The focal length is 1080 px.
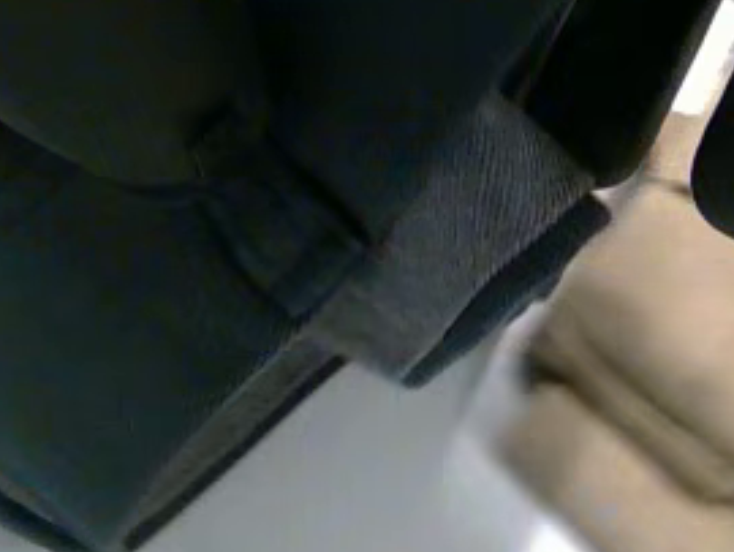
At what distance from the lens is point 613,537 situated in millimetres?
223

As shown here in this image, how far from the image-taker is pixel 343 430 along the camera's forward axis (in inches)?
8.57

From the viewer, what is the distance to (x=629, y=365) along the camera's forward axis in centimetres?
22.7

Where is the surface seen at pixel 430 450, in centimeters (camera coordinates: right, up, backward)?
(1.4, -3.6, -22.5)

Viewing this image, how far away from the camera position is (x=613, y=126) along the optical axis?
12.4 centimetres

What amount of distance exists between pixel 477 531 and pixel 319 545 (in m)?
0.04

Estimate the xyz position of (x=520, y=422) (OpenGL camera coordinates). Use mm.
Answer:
(34, -32, -237)

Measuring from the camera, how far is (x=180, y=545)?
0.18 metres

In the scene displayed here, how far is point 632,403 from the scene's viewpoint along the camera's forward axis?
23.2 cm

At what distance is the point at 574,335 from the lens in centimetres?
23.5

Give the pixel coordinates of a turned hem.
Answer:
(458, 221)

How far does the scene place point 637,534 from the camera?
0.22m

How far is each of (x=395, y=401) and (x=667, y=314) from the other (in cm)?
6.1
